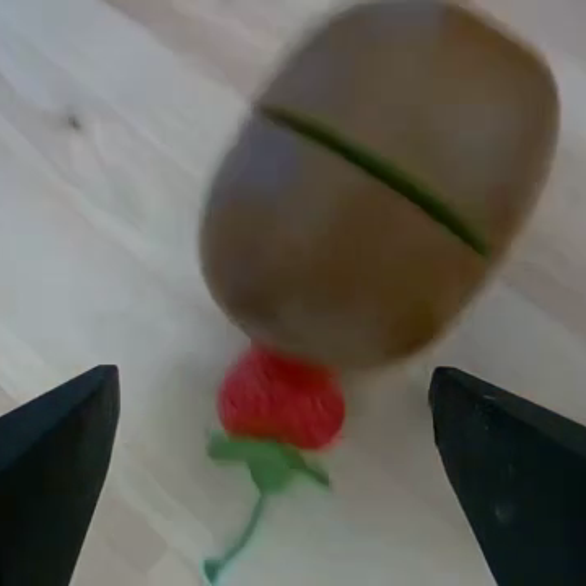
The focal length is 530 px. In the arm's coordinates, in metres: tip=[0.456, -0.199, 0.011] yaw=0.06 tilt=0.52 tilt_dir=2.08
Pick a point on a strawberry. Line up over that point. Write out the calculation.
Strawberry: at (280, 401)
Going straight down, the gripper lands at: (278, 389)
Gap right in the image ≈ 0.001 m
Gap up in the image ≈ -0.002 m
Image right, in the arm's axes = (cos(yaw), sin(yaw)) = (cos(0.06), sin(0.06)) = (0.998, 0.060)
Image up, in the arm's axes = (-sin(yaw), cos(yaw)) = (-0.060, 0.998)
Move = gap right × image right + gap up × image up = 0.001 × (0.998, 0.060) + (-0.002) × (-0.060, 0.998) = (0.001, -0.002) m
Goal = tip + move = (0.456, -0.199) + (0.001, -0.002) = (0.457, -0.201) m
Length of the move = √(0.001² + (-0.002)²) = 0.002 m
Lined up before the move (within 0.02 m)? 0.002 < 0.02, so yes
